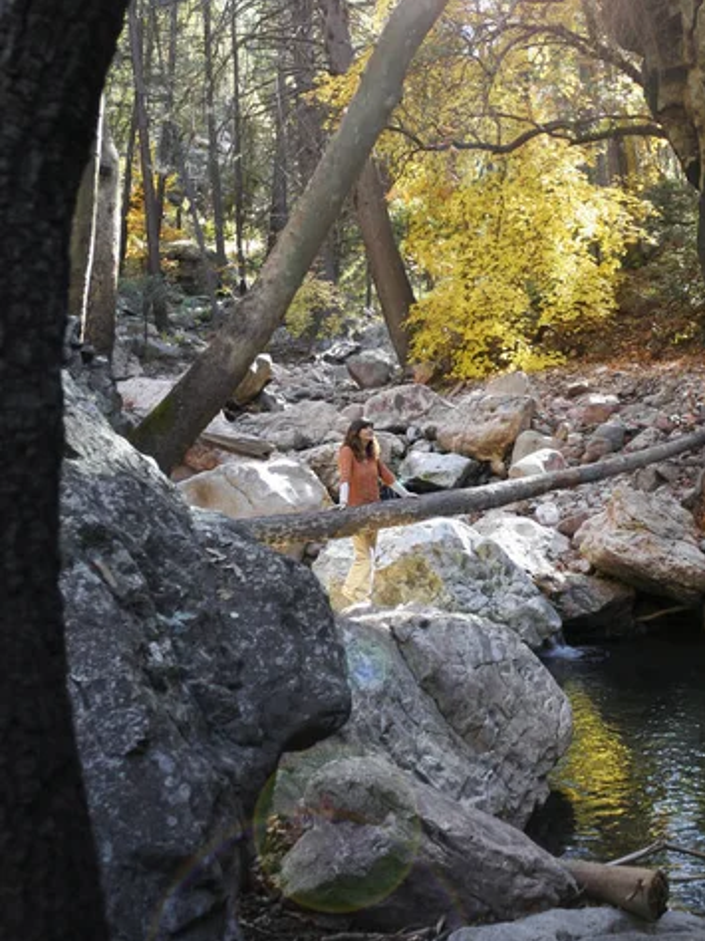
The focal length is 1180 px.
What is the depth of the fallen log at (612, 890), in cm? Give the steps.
Edge pixels: (562, 864), (667, 878)
Real size ~ 36.0 cm
Apparent size = sqrt((667 - 562)**2 + (878 - 864)**2) = 106 px
Depth = focal length * real size / apparent size = 1180 * 36.0 / 106 = 400.8 cm
